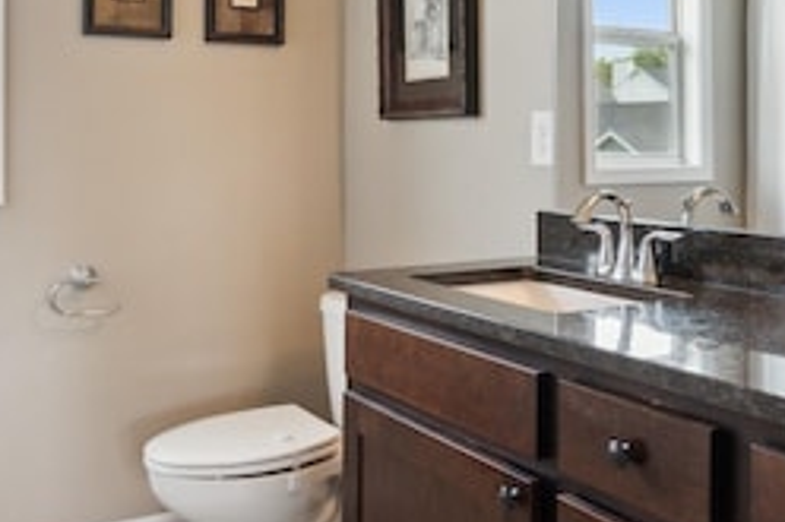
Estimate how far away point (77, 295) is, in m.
2.619
